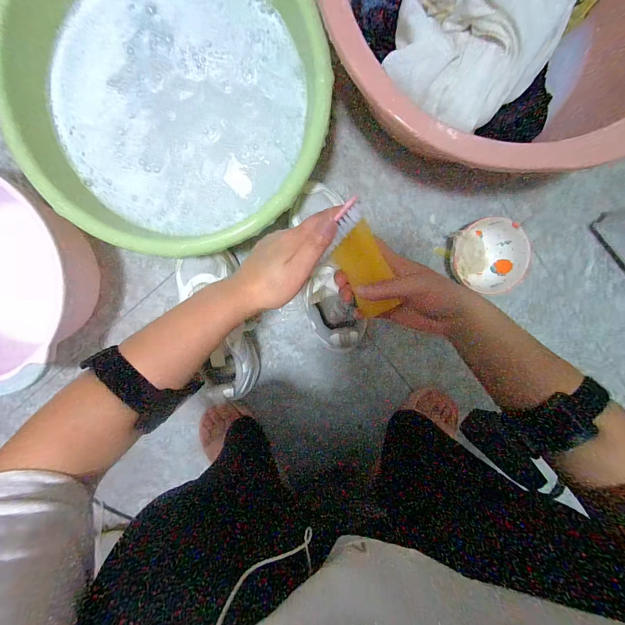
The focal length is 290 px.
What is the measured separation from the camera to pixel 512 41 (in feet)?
1.057

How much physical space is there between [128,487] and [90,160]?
53.2 cm

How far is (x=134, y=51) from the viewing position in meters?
0.358

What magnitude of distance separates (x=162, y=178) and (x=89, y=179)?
8.9 centimetres

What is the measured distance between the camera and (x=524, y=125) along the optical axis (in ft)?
1.309

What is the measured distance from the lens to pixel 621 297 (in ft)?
1.654

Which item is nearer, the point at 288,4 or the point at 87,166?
the point at 288,4

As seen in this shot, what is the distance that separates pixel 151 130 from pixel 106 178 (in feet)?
0.278

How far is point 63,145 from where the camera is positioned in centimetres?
37.0

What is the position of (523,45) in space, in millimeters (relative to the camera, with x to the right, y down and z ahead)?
(235, -297, 324)

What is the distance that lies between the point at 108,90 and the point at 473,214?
0.547 metres

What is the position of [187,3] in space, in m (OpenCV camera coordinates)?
(-0.149, -0.368, 0.347)

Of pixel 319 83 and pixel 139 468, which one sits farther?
pixel 139 468

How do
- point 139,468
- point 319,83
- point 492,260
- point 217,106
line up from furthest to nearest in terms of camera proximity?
point 139,468 > point 492,260 > point 217,106 > point 319,83

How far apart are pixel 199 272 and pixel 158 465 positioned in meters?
0.373

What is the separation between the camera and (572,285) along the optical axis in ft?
1.641

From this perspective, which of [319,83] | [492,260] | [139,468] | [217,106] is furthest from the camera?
[139,468]

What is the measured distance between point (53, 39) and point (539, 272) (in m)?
0.750

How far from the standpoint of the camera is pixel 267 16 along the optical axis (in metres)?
0.346

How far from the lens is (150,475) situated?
52.8 centimetres

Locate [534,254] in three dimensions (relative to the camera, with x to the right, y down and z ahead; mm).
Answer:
(375, -98, 493)

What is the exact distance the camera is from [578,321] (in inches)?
20.04

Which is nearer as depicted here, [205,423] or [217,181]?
[217,181]
